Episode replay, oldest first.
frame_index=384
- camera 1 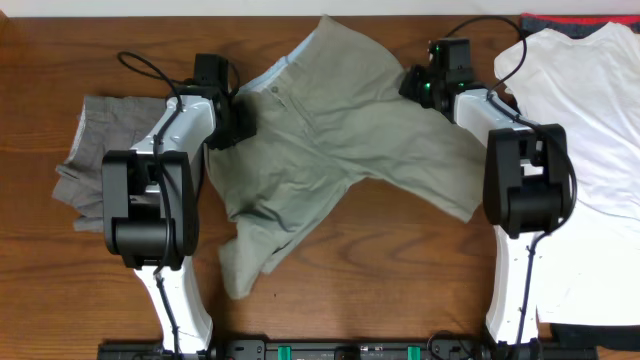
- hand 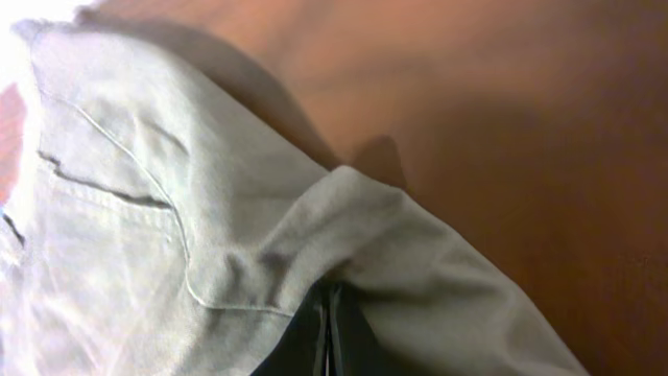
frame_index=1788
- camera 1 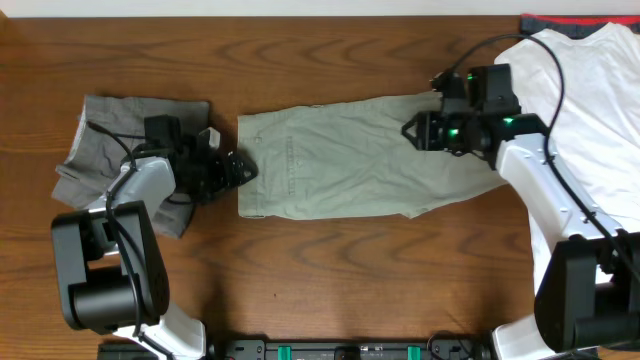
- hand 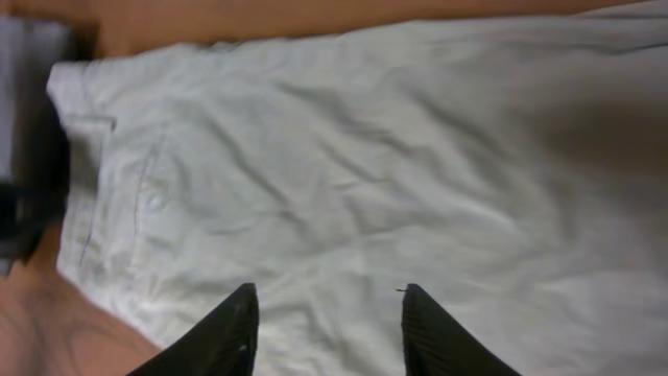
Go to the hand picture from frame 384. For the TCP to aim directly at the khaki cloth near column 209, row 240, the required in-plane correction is 4 centimeters to the left and 0 centimeters up.
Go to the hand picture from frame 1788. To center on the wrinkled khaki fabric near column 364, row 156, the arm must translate right.
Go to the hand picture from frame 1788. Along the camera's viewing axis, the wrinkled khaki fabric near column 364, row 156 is 22 centimeters out.
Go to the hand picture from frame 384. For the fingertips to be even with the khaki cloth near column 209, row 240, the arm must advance 3 centimeters.
